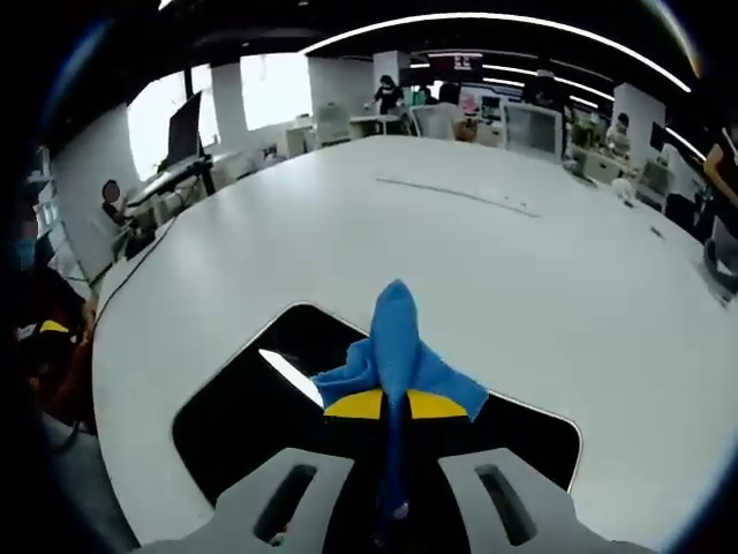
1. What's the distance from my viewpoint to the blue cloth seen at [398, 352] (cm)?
It's about 11.8 centimetres away.
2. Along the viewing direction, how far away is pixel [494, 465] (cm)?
Its depth is about 4.9 centimetres.
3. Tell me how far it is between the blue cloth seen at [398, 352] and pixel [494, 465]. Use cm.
I'd say 7.5 centimetres.
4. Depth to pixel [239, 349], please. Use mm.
Somewhere near 157 millimetres.
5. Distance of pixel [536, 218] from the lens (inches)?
11.9 inches, roughly.
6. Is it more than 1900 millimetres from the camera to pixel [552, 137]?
No
